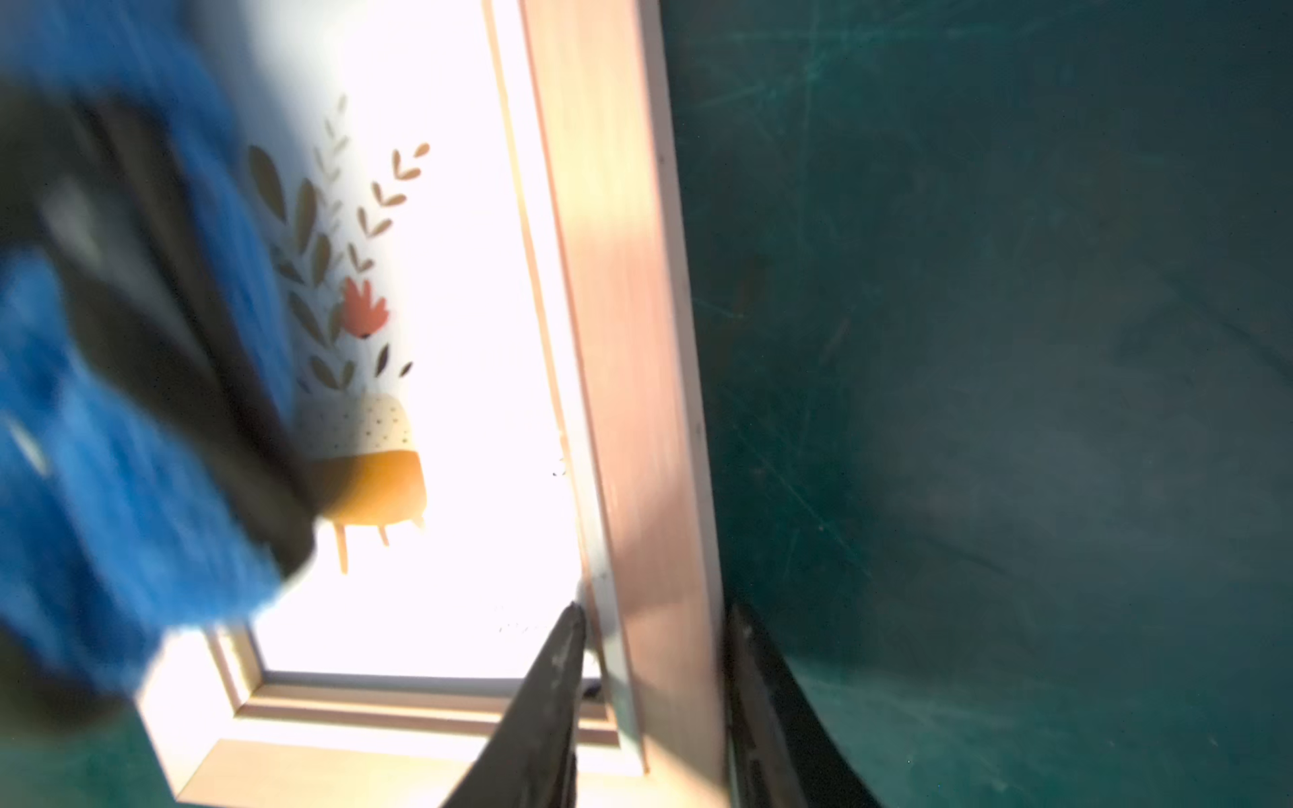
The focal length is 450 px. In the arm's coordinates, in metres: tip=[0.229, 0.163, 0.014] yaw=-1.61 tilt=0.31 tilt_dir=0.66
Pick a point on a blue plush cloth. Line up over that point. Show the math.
Blue plush cloth: at (128, 553)
Spot straight below the gripper: (644, 659)
Gap right in the image: about -0.081 m
Gap up in the image: about 0.030 m
Image right, in the arm's axes = (cos(yaw), sin(yaw)) = (cos(-1.61), sin(-1.61)) = (-0.039, -0.999)
Image up, in the arm's axes = (-sin(yaw), cos(yaw)) = (0.999, -0.039)
Move = gap right * image right + gap up * image up = -0.081 * (-0.039, -0.999) + 0.030 * (0.999, -0.039) = (0.033, 0.080) m
Target = tip + move = (0.229, 0.163) + (0.033, 0.080) = (0.262, 0.243) m
Distance to move = sqrt(0.033^2 + 0.080^2) = 0.087 m
Lined up to begin with (within 0.02 m)? 0.087 >= 0.02, so no
